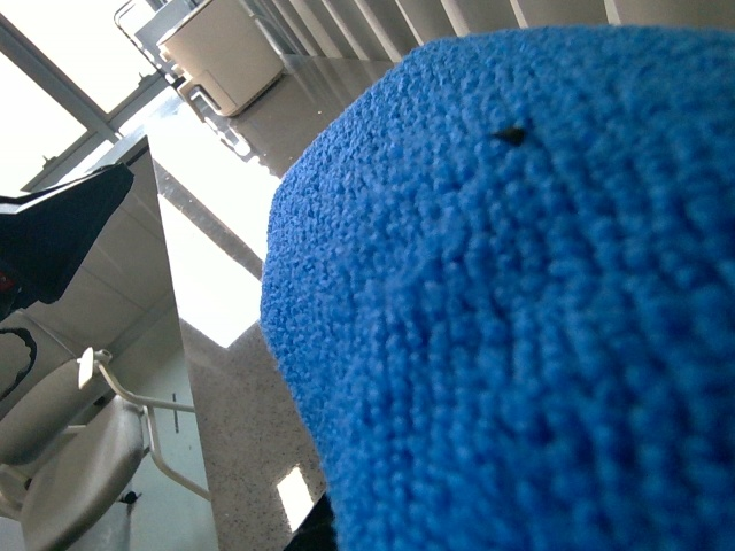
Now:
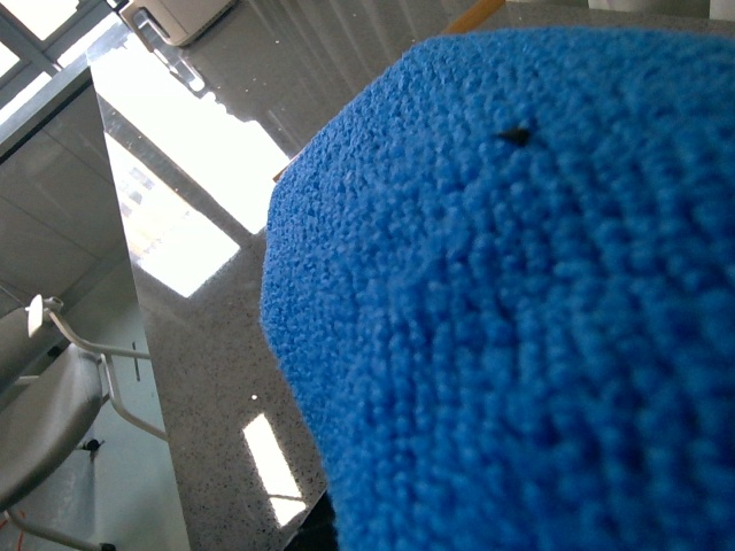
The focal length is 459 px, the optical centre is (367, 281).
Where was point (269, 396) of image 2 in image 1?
[313, 463]
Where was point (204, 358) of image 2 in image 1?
[249, 421]
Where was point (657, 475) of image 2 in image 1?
on the gripper
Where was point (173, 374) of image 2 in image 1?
[219, 436]
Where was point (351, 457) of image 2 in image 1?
on the gripper
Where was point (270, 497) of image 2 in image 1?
out of view
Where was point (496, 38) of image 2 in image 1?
on the gripper
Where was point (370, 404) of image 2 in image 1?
on the gripper
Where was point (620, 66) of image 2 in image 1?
on the gripper
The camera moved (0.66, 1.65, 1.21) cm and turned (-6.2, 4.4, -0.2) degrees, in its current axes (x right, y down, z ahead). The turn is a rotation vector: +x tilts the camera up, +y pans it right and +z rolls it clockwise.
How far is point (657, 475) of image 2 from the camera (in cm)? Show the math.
Same point in image 1: it moves with the camera, so can't triangulate
Estimated depth ≈ 4.3 cm
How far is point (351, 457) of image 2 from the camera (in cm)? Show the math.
Same point in image 1: it moves with the camera, so can't triangulate
Estimated depth ≈ 6.2 cm
